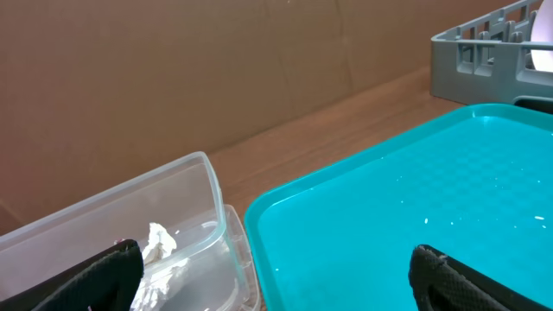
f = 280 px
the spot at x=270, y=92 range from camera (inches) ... 23.6
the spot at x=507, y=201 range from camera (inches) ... 11.1
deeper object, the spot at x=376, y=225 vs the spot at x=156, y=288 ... spot at x=376, y=225
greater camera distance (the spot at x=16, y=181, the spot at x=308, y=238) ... spot at x=16, y=181
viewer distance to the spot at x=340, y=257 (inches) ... 11.4
